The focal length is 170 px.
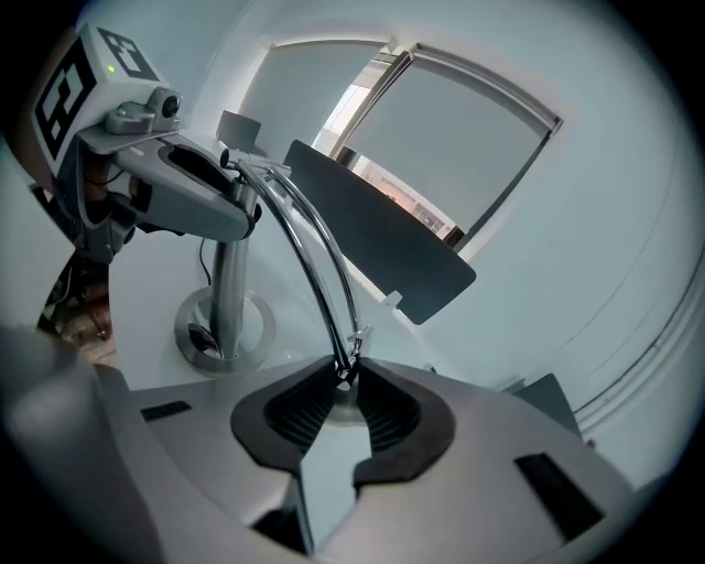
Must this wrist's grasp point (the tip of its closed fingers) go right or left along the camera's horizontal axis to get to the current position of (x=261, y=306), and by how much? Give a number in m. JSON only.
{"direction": "left", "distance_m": 0.145}

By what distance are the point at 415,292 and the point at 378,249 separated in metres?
0.170

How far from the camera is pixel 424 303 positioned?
46.3 centimetres

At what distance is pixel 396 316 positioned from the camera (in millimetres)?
513

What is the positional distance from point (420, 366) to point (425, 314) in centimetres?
15.1

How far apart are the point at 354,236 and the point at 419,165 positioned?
43.7 cm

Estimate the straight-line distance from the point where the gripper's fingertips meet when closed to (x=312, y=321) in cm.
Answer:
25.2

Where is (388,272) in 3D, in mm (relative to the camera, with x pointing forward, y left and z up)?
(498, -111, 16)

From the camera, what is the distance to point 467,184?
530mm

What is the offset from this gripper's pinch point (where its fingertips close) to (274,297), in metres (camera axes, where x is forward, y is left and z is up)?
(0.223, 0.155, 0.011)

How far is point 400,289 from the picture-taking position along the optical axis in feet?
1.613

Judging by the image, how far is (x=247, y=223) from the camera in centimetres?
10.2

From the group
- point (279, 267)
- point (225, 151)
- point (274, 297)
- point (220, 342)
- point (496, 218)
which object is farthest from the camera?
point (496, 218)

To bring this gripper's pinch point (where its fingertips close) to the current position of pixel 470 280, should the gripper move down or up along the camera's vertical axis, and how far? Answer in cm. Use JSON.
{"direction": "up", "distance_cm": 4.6}

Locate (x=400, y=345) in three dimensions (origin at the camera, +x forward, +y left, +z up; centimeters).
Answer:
(43.2, -13.5, -18.7)

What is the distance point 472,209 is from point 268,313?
76.6 centimetres

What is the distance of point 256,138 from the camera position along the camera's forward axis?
66.8cm

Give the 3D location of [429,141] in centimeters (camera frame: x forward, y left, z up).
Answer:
(53.5, -31.8, 56.2)

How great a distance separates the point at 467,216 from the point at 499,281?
12.12 inches

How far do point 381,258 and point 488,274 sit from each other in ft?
1.103

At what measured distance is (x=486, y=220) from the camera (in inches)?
21.28

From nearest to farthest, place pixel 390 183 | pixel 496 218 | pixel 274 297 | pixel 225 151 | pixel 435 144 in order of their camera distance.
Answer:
1. pixel 225 151
2. pixel 274 297
3. pixel 496 218
4. pixel 435 144
5. pixel 390 183

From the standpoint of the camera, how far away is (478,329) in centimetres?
47.8

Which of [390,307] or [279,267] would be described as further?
[390,307]

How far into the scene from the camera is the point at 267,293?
32.8cm

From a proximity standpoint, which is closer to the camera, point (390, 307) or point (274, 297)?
point (274, 297)

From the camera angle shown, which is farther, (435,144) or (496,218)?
(435,144)
